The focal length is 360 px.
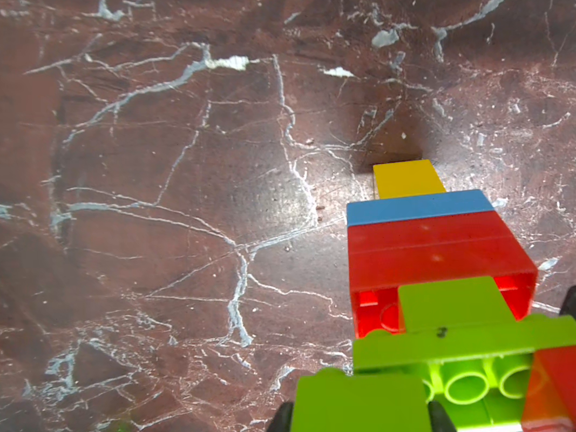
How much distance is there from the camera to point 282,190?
0.216 m

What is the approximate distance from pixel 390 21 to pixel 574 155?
131 millimetres

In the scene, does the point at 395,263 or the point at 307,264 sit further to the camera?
the point at 307,264

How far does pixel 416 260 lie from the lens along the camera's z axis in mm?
125

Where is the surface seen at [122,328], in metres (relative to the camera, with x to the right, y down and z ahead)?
(-0.110, 0.072, 0.279)

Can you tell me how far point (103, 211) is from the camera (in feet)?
0.771

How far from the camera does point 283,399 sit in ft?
1.002

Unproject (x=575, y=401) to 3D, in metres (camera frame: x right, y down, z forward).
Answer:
(0.066, 0.041, 0.073)

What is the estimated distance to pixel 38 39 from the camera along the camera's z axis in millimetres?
193

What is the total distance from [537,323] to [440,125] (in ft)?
0.405

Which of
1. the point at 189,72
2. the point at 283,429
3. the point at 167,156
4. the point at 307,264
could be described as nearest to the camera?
the point at 283,429

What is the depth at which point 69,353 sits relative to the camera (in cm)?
29.5

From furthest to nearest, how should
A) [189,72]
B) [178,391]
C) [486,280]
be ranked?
[178,391] → [189,72] → [486,280]

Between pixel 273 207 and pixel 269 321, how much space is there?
87mm

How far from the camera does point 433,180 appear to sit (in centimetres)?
17.5

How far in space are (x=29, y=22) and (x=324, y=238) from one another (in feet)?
0.566

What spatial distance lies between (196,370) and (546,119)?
0.288 metres

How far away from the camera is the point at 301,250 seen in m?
0.235

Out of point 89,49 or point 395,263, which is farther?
point 89,49

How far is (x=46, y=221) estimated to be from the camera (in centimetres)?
24.2

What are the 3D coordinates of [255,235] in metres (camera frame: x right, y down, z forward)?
(-0.018, 0.011, 0.233)

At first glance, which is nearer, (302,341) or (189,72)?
(189,72)

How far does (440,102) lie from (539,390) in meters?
0.140
